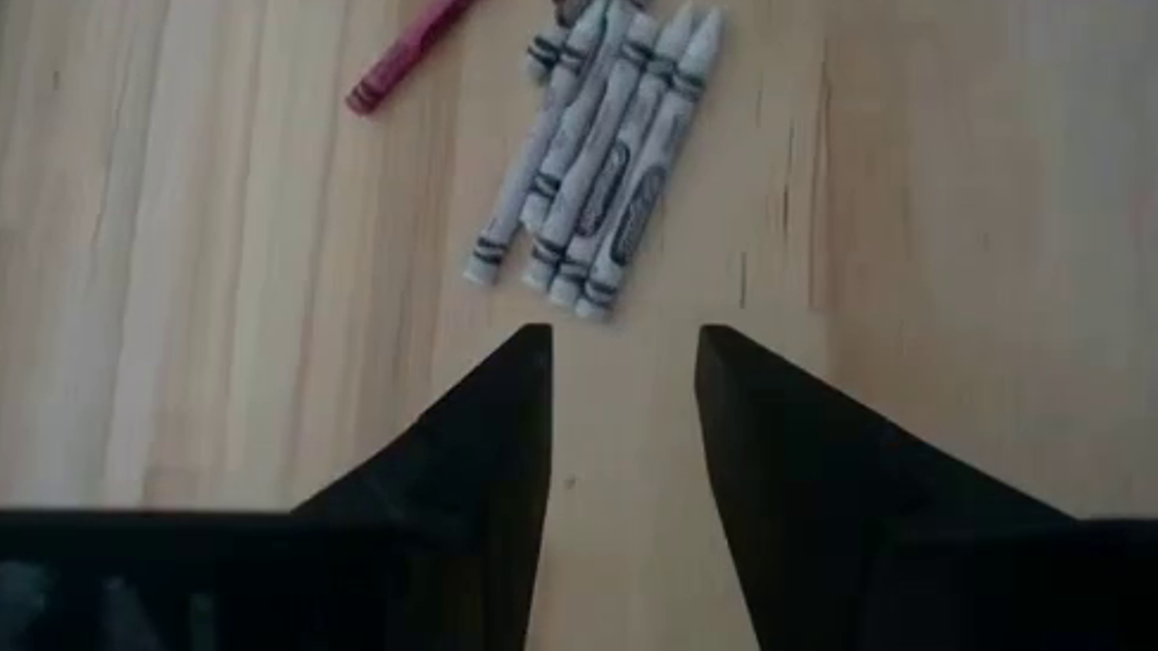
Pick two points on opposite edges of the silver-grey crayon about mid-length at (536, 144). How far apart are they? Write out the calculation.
Physical size ≈ 9.0 cm
Edges: (475, 282), (601, 0)
Apparent size = √((601 - 475)² + (282 - 0)²) = 309 px
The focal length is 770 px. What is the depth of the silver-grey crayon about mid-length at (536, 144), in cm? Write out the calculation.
Depth = focal length × physical size / apparent size = 770 × 9.0 / 309 = 22.4 cm
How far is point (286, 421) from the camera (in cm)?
25.0
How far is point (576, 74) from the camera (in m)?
0.223
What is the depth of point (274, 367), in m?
0.256
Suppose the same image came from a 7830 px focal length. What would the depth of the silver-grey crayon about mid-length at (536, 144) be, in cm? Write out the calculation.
Depth = focal length × physical size / apparent size = 7830 × 9.0 / 309 = 228.1 cm
